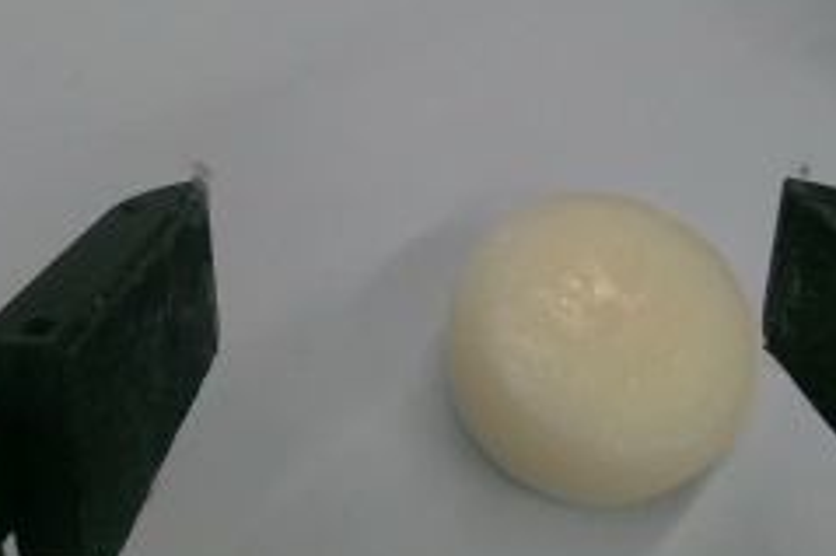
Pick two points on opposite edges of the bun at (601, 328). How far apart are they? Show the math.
Physical span: about 6.5 cm
Endpoints: (601, 197), (601, 505)
Span in the image = 505 - 197 = 308 px
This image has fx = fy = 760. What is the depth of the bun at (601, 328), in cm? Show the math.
Distance from the camera = focal length * physical span / span in the image = 760 * 6.5 / 308 = 16.0 cm
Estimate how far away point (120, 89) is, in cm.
22.6
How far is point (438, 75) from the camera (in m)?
0.241
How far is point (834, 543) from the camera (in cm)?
16.7
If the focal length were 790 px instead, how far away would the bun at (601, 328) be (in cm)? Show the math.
Distance from the camera = focal length * physical span / span in the image = 790 * 6.5 / 308 = 16.7 cm
